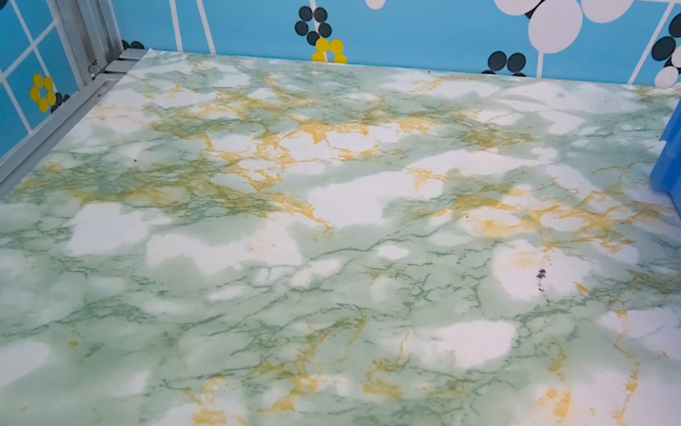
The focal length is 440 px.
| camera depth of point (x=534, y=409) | 18.6 cm. |
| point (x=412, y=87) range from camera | 40.0 cm. |
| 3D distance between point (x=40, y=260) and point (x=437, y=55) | 38.7 cm. |
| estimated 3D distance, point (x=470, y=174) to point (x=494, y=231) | 5.6 cm. |
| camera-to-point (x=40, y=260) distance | 24.8 cm. |
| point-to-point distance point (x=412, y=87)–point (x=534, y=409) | 28.7 cm. |
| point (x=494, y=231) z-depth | 26.4 cm. |
